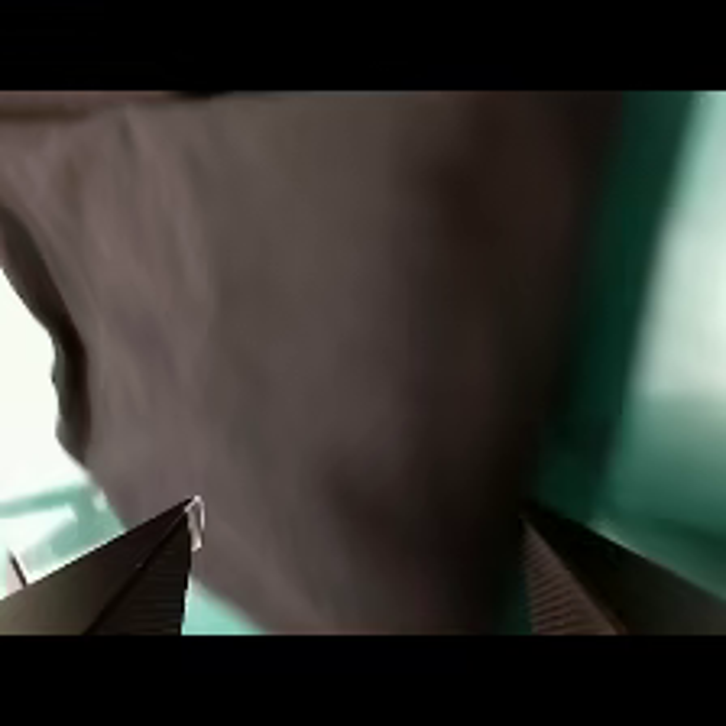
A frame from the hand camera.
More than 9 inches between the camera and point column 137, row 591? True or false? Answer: false
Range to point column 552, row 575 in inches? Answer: 5.4 inches, roughly.
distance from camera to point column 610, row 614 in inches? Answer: 4.7 inches or so.
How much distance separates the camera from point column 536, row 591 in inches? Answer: 5.6 inches or so.
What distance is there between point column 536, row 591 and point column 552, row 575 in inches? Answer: Around 0.4 inches.
